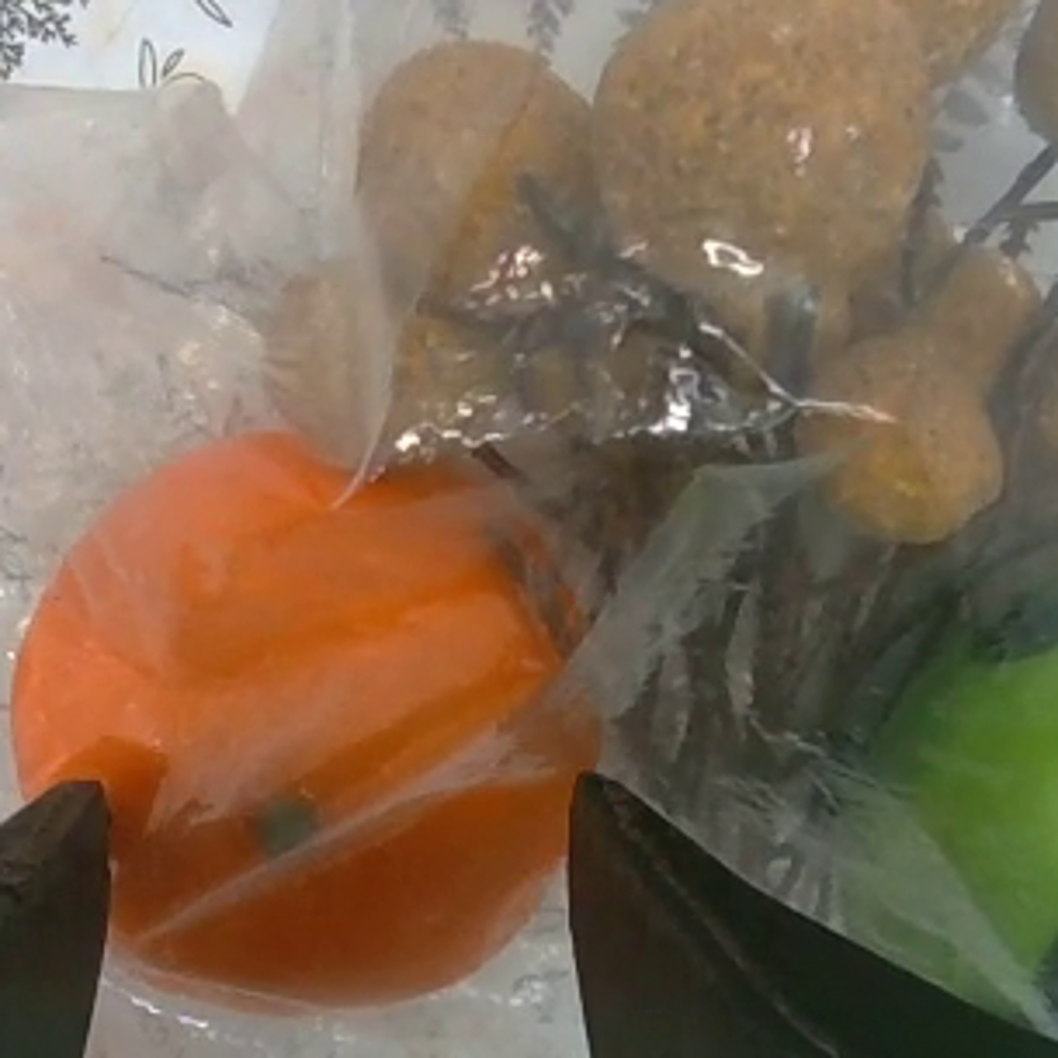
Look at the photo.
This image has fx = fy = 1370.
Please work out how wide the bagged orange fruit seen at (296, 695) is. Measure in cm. Around 6.3 cm across.
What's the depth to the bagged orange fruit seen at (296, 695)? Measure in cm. Its depth is about 15.0 cm.
